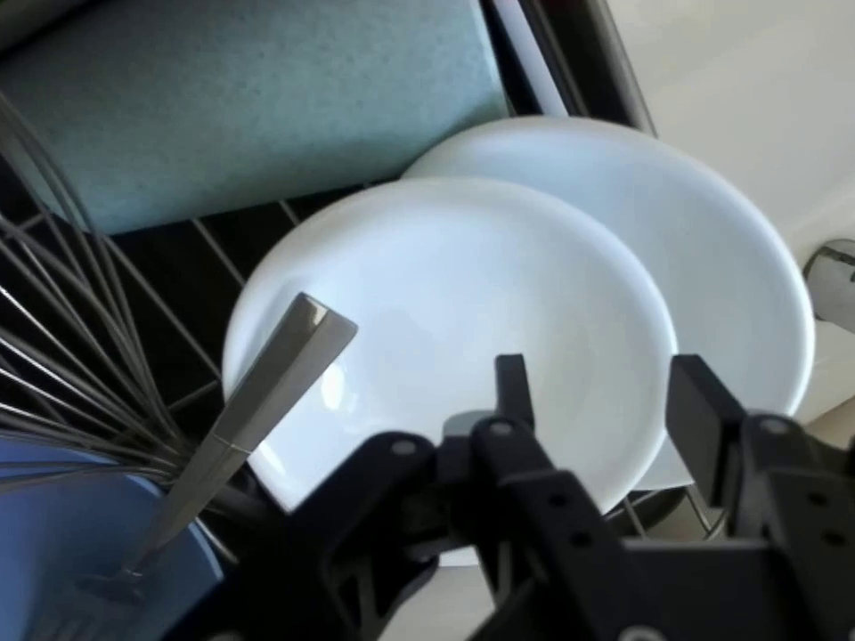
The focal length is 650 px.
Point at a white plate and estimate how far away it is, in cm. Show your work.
Pixel: (709, 246)
Endpoints: (488, 124), (812, 345)
Span in the image = √((812 − 488)² + (345 − 124)²) = 392 px
True span ≈ 9.8 cm
Depth = focal length × true span / span in the image = 650 × 9.8 / 392 = 16.3 cm
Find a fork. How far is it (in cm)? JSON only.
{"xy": [91, 612], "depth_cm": 21.4}
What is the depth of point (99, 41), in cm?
15.4
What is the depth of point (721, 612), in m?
0.08
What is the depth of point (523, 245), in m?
0.18
